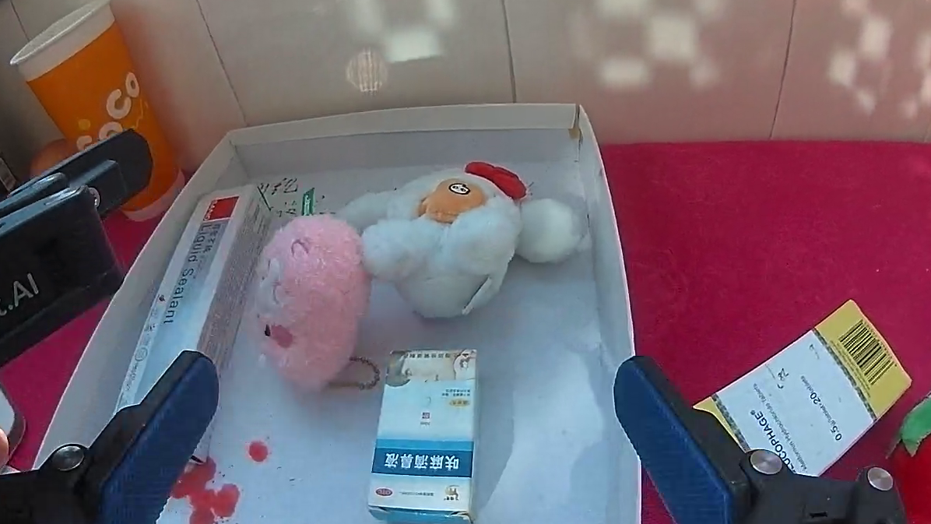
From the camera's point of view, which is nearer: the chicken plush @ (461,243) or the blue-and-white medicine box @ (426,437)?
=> The blue-and-white medicine box
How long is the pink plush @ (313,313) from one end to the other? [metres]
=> ~0.07 metres
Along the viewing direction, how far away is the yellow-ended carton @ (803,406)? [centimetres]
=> ~13 centimetres
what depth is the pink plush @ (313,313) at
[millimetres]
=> ~185 millimetres
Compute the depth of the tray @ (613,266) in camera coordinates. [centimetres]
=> ~19 centimetres
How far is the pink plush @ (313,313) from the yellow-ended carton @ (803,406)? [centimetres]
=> ~20 centimetres
